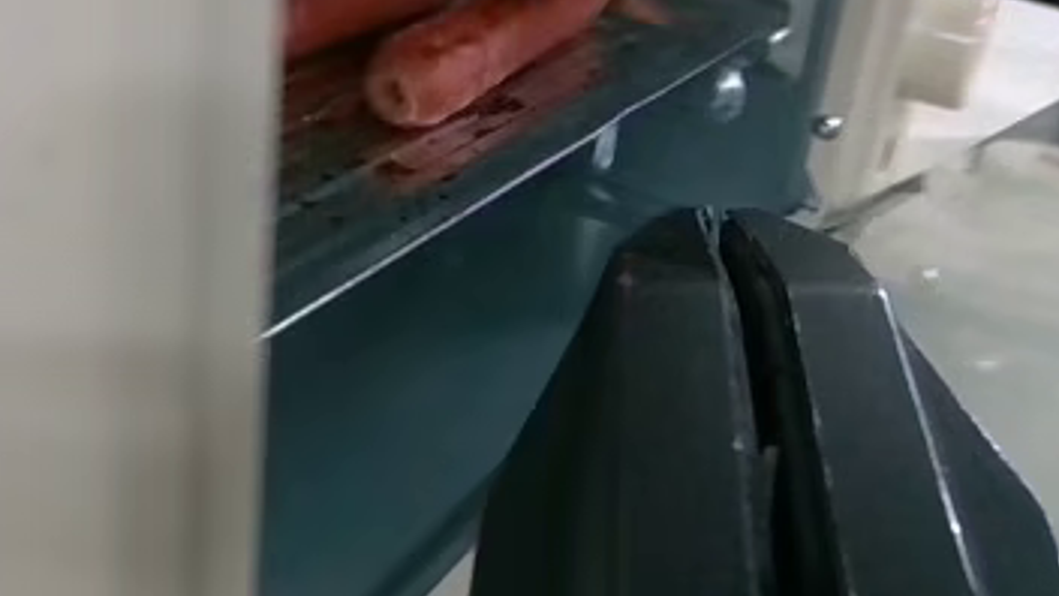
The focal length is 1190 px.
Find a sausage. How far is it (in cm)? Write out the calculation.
Pixel: (446, 61)
Edge pixels: (468, 1), (510, 74)
Apparent size = √((510 − 468)² + (74 − 1)²) = 84 px
Physical size ≈ 2.5 cm
Depth = focal length × physical size ÷ apparent size = 1190 × 2.5 ÷ 84 = 35.4 cm
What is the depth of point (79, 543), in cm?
11.0
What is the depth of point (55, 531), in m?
0.111
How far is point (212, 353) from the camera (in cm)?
9.9
